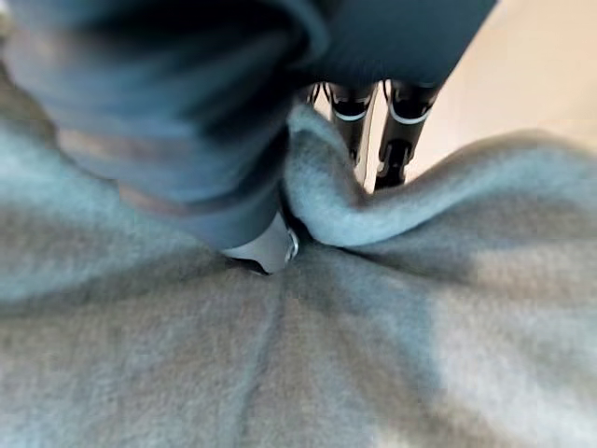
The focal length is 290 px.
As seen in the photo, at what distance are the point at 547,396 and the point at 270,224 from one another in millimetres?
109

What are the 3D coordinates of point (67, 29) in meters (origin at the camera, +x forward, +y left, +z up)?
(0.033, 0.024, 0.024)

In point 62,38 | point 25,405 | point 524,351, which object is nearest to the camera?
point 62,38

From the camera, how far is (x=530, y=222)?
0.290 feet

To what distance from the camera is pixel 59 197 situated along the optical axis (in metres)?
0.07

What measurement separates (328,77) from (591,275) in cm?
11.4

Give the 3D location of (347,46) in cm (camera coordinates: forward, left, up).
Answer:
(4.8, -1.0, 3.1)

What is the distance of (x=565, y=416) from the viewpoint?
9.8 cm

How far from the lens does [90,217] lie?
72mm

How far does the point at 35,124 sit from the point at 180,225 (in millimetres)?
42

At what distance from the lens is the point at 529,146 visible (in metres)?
0.08

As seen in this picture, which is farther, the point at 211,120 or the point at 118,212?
the point at 118,212

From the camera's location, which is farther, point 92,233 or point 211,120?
point 92,233

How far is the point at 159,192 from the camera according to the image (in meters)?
0.05

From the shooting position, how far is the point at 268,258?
8.1 cm

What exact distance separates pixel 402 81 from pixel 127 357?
0.09m

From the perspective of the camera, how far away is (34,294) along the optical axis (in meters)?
0.07

